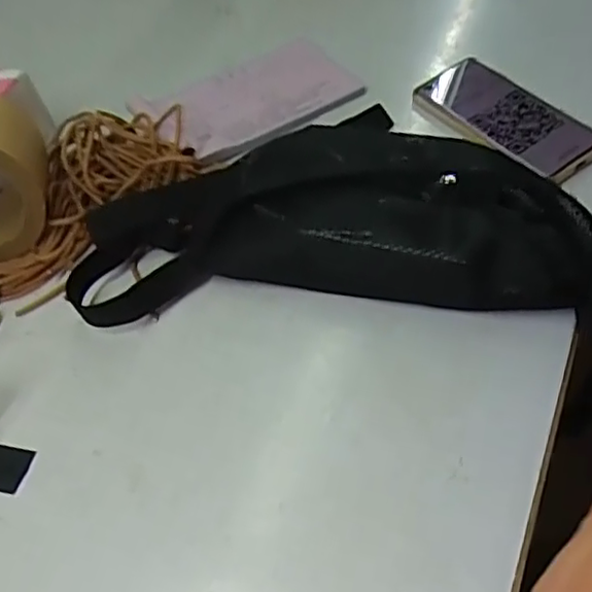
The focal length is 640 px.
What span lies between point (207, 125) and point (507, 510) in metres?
0.416

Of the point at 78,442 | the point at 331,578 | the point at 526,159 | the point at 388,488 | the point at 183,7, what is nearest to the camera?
the point at 331,578

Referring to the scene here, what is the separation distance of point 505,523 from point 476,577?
0.122 ft

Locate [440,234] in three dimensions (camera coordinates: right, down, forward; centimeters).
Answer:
(9.9, -4.0, 43.7)

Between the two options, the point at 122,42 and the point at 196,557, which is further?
the point at 122,42

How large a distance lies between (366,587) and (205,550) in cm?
9.7

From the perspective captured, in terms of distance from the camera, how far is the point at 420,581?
0.336 m

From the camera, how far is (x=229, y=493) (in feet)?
1.272

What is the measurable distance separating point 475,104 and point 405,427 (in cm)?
31.6

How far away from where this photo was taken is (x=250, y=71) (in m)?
0.637

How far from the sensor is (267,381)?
1.433 feet

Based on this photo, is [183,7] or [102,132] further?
[183,7]

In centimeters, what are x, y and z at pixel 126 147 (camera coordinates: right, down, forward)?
(-13.7, -11.7, 55.1)

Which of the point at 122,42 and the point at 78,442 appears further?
the point at 122,42

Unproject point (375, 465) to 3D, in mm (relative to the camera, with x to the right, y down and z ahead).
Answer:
(50, 108, 389)

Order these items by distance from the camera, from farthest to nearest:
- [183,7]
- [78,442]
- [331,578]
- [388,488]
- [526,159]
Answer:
[183,7], [526,159], [78,442], [388,488], [331,578]

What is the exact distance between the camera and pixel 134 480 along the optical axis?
0.400 metres

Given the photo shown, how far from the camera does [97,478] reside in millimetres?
403

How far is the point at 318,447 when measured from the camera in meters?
0.401

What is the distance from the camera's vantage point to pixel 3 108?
51.2cm

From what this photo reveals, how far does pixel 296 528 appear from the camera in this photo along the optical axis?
369 millimetres

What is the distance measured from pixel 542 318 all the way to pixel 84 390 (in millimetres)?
318

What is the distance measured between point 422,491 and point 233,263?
0.696ft
